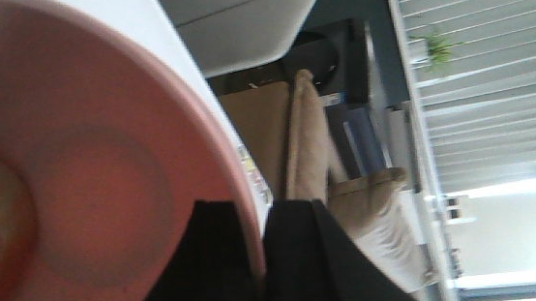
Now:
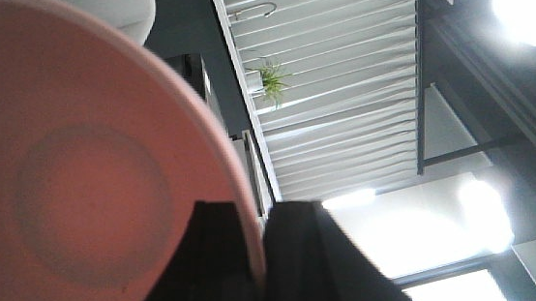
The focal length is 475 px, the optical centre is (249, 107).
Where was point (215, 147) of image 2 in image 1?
moved
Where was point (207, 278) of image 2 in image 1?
on the gripper
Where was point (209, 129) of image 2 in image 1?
moved
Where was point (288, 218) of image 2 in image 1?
on the gripper
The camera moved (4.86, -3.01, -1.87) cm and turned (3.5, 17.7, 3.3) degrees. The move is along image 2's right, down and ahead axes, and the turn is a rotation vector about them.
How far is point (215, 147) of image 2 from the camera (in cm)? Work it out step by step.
Match in image 1: it moved, so can't triangulate
Depth ~ 12.1 cm
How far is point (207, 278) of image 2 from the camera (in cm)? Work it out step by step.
Match in image 1: it moves with the camera, so can't triangulate
Depth ~ 8.6 cm
